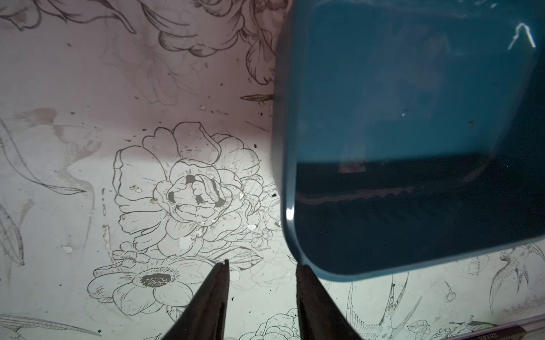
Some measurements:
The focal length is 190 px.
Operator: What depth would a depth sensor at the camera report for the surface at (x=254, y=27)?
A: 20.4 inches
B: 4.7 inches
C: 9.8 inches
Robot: B
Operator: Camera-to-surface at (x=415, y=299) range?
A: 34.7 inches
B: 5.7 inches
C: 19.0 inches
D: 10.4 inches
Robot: D
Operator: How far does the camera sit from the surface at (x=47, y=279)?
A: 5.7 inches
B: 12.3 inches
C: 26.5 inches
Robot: A
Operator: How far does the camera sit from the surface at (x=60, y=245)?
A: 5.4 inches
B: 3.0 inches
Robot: A
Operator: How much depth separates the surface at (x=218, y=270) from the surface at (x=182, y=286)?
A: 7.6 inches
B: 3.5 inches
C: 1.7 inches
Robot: B
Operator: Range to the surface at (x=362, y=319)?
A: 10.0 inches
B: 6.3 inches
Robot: A
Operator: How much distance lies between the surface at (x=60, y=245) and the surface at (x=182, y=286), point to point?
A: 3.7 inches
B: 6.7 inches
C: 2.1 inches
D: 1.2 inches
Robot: A
